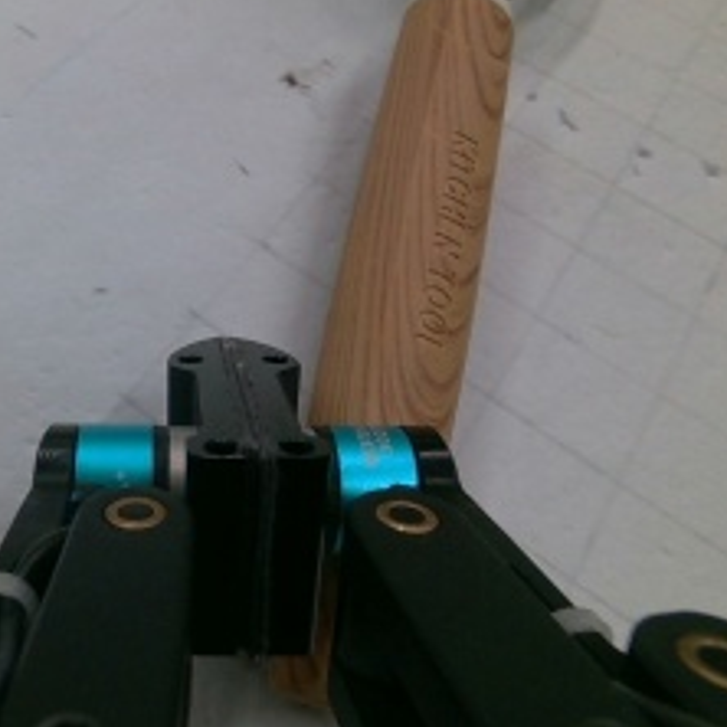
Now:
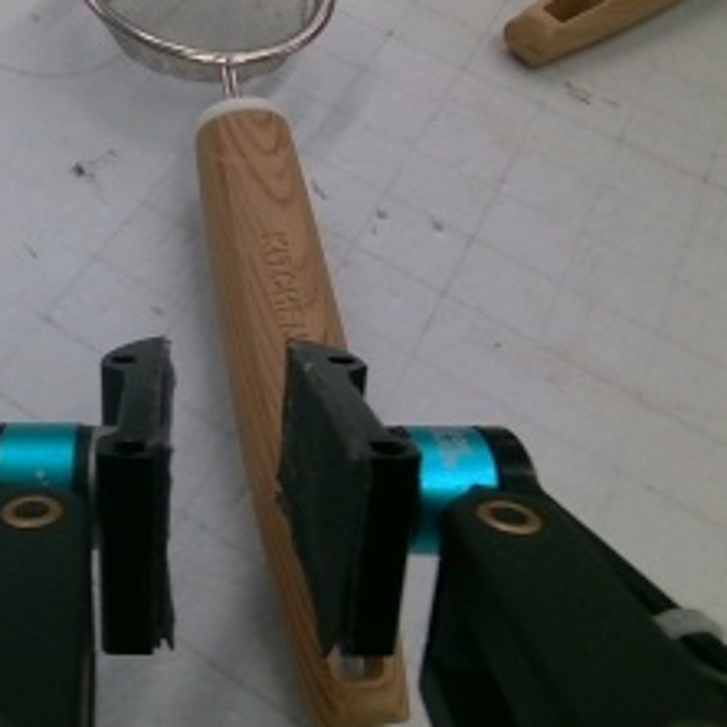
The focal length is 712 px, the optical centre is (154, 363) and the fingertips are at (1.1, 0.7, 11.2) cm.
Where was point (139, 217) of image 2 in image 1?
[363, 138]
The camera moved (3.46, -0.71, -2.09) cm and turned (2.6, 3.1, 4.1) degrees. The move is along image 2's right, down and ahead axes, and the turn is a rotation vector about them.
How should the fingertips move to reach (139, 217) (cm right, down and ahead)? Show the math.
In image 1: (363, 138)
Lens distortion: small
Without the rotation = (363, 138) rotated by (-2.6, -3.1, -4.1) degrees = (304, 163)
Shift in x = 304 - 139 = 165 px
Pixels from centre = 304 - 154 = 150 px
Depth = (focal length × move right - pixels from centre × move ahead) / shift = (712 × 3.46 - 150 × (-2.09)) / 165 = (2463.52 - (-313.5)) / 165 = 2777.02 / 165 = 16.8 cm
Right of the camera = (x - centre x) × depth / focal length = (139 - 154) × 16.8 / 712 = -0.4 cm
Down from the camera = (y - centre y) × depth / focal length = (217 - 363) × 16.8 / 712 = -3.4 cm
Offset = (right, down, depth) - fingertips = (-0.4, -3.4, 16.8) - (1.1, 0.7, 11.2) = (-1.5, -4.1, 5.6) cm
If I closed now, would that point be between the fingertips? no
